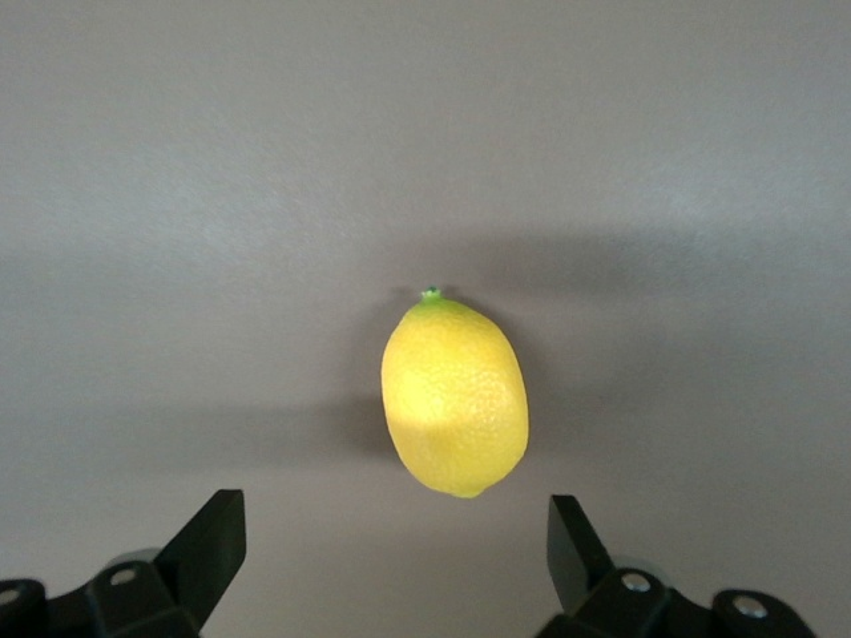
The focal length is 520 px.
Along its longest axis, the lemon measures 9 cm.
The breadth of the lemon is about 6 cm.
